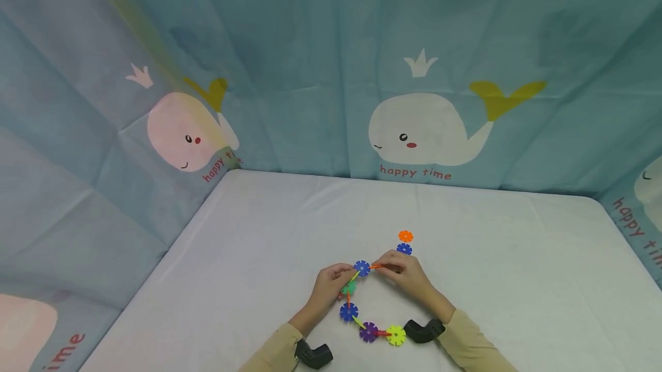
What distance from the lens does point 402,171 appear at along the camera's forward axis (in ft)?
2.117

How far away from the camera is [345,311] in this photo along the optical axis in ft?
1.418

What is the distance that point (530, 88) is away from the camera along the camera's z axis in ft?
1.370

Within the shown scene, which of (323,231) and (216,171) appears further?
(216,171)

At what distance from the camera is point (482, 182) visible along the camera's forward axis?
63.3cm

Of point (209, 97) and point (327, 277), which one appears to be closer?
point (327, 277)

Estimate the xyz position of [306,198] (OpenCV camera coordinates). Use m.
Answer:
(-0.087, 0.040, 0.665)

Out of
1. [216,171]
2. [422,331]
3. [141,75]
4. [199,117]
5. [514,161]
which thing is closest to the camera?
[422,331]

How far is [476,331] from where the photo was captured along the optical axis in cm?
37.0

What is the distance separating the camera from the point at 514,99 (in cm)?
43.6

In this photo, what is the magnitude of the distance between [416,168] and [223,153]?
1.865 ft

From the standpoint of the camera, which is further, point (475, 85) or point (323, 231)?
point (323, 231)

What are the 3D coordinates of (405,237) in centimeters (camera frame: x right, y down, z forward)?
(15.7, 13.1, 55.5)

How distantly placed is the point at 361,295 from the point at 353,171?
354 mm

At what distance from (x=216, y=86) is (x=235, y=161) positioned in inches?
11.63

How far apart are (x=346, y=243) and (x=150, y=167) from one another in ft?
1.520

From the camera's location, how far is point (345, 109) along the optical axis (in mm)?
524

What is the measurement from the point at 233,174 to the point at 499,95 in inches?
27.69

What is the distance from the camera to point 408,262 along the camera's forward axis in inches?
17.25

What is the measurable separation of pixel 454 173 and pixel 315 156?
36.8cm

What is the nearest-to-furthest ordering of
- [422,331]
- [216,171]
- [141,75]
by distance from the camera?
1. [422,331]
2. [141,75]
3. [216,171]

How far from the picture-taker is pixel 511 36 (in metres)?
0.370

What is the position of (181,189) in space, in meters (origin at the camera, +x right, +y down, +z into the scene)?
(-0.391, 0.009, 0.600)
